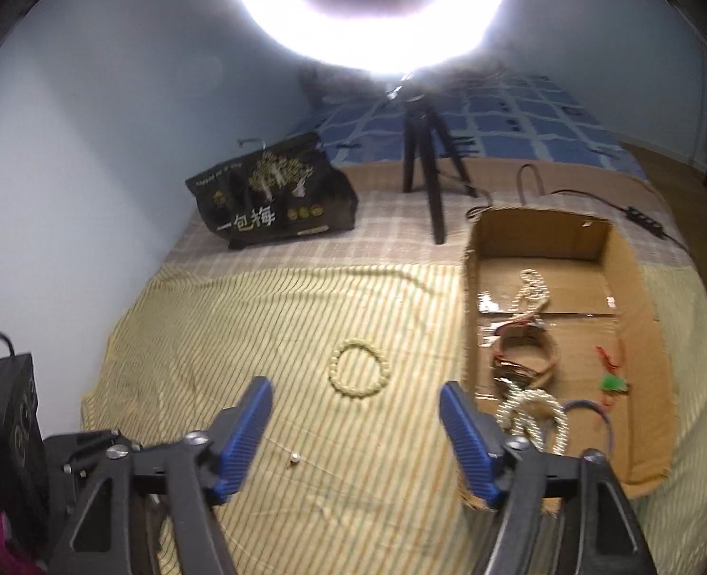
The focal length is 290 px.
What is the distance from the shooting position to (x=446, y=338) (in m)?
0.261

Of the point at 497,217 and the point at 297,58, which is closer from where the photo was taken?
the point at 497,217

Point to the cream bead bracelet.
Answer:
(359, 374)

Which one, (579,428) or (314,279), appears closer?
(579,428)

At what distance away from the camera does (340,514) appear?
18.5 cm

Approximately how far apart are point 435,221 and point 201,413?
0.364 metres

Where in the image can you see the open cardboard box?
[635,268]

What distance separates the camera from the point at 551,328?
226mm

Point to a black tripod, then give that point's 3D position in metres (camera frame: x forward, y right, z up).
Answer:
[429,172], at (0.317, 0.089, 0.136)

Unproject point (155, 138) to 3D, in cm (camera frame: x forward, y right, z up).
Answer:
(47.2, -43.2, 33.4)

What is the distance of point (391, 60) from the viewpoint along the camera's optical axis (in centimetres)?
23.1

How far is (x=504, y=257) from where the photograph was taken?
0.292m

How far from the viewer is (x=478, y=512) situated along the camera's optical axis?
156mm

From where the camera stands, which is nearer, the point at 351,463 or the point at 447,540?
the point at 447,540

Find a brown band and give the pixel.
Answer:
(530, 359)

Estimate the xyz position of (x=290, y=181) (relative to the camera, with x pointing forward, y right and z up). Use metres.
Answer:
(0.366, -0.084, 0.142)

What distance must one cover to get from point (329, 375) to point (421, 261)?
16.5 centimetres

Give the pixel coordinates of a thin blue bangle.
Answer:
(602, 414)

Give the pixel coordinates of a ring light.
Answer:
(373, 16)

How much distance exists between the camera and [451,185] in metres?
0.417

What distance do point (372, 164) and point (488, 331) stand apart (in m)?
0.389

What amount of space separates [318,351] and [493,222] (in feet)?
0.735

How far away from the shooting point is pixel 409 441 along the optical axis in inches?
8.32
